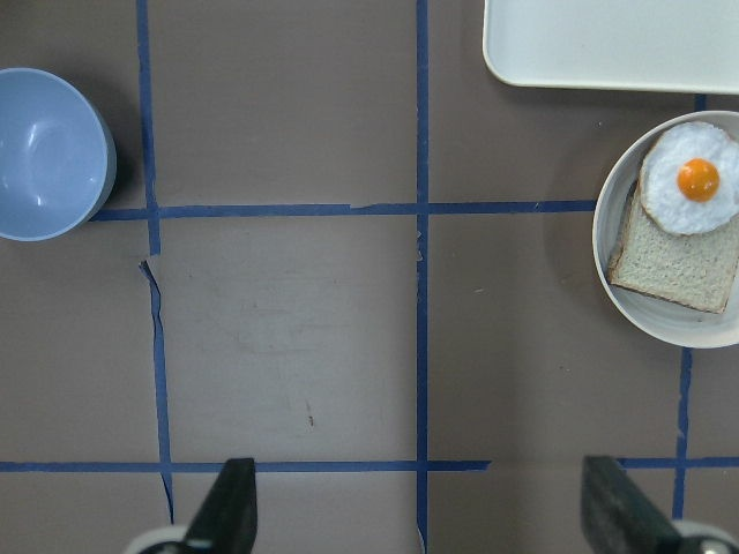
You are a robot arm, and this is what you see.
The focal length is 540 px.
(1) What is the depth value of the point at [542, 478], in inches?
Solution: 19.6 inches.
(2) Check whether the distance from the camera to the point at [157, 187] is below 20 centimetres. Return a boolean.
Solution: False
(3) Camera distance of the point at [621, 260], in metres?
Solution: 0.450 metres.
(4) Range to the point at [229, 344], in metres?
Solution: 0.489 metres.
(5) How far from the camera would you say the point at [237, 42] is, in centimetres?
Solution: 45.9 centimetres.
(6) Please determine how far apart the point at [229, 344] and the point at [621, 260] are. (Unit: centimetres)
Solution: 35.1 centimetres.
